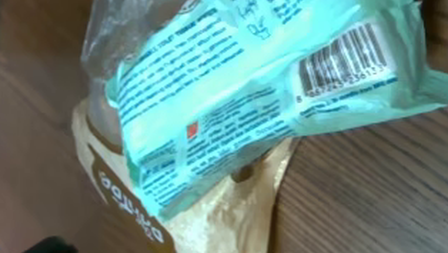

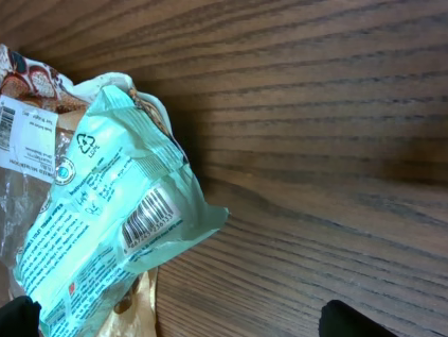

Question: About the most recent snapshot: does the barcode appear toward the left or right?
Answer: left

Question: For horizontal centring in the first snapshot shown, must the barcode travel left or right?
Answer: left

